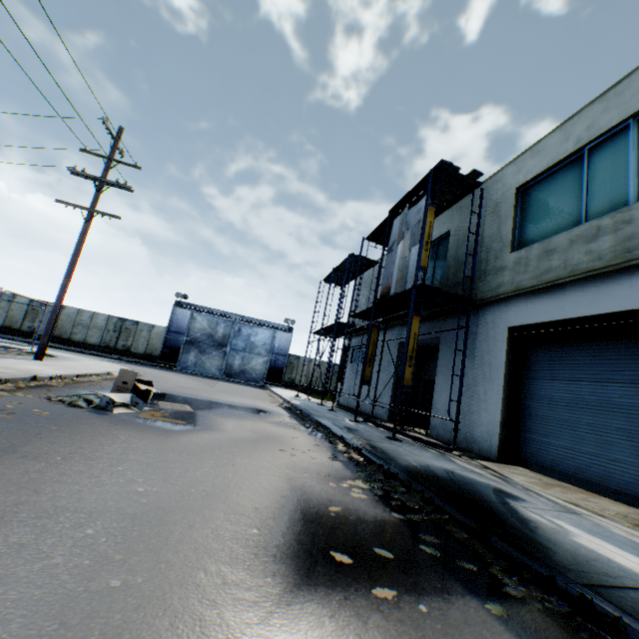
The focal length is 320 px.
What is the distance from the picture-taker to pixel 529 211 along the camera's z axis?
10.2m

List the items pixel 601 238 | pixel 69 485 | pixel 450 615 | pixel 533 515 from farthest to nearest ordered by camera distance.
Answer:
pixel 601 238 > pixel 533 515 > pixel 69 485 > pixel 450 615

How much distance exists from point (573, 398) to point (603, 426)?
0.87 metres

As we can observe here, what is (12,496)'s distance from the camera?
2625mm

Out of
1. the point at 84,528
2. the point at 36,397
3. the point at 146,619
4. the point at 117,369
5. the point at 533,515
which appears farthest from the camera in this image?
the point at 117,369

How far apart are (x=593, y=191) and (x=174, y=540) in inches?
442

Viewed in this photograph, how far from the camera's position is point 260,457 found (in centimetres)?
528

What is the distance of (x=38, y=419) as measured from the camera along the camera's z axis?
493 cm

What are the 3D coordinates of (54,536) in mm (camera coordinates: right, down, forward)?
(-1846, 1512, 2225)

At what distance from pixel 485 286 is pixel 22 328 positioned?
3464 cm

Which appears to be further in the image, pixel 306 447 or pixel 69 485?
pixel 306 447

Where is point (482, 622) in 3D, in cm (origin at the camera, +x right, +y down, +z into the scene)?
(113, 210, 222)

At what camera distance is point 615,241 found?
7.29 meters

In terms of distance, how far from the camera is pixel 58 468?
10.9ft

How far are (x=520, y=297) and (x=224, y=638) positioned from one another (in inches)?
419

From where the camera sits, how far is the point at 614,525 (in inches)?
184

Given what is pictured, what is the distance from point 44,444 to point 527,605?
5.28 metres

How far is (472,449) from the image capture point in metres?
10.1

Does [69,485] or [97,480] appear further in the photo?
[97,480]

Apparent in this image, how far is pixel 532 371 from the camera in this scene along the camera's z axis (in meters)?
9.06

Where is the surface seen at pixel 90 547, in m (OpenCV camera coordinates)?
(-1.57, 1.56, 2.18)

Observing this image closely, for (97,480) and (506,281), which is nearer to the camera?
(97,480)

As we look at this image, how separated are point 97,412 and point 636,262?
11436mm
